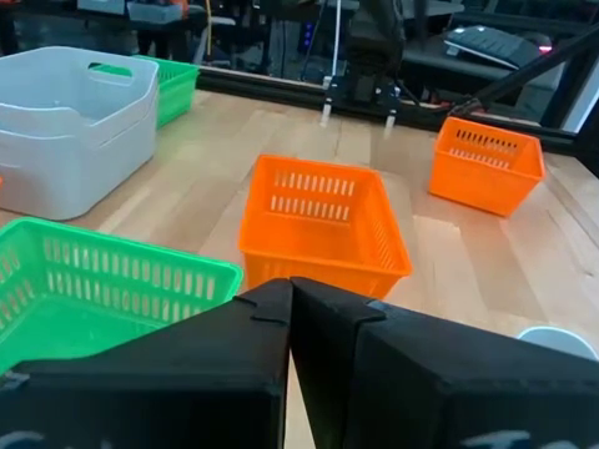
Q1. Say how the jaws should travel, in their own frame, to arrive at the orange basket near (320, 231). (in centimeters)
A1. right: 5, down: 8, forward: 26

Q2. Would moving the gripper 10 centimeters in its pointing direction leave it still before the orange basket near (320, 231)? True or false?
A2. true

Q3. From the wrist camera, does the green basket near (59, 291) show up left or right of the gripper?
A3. left

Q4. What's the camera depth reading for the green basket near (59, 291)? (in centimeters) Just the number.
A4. 27

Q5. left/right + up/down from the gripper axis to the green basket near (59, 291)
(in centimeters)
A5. left: 14, down: 8

